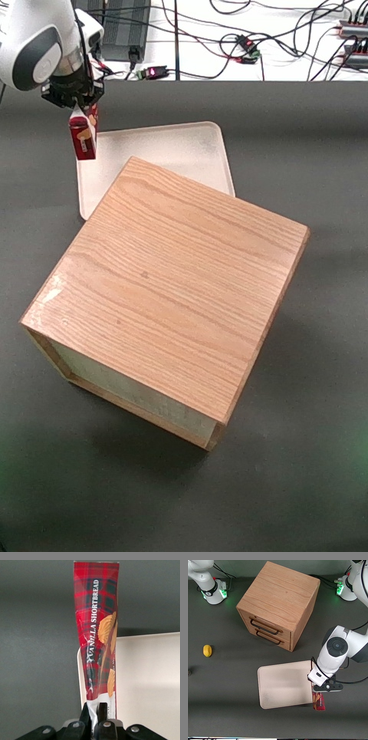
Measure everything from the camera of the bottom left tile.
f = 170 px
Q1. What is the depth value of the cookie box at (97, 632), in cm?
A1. 13 centimeters

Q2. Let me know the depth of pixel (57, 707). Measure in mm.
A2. 348 millimeters

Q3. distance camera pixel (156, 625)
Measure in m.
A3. 0.34 meters

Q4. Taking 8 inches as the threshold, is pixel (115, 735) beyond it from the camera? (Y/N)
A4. N

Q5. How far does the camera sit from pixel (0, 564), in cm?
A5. 38 centimeters

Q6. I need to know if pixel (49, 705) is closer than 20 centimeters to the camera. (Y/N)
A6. N

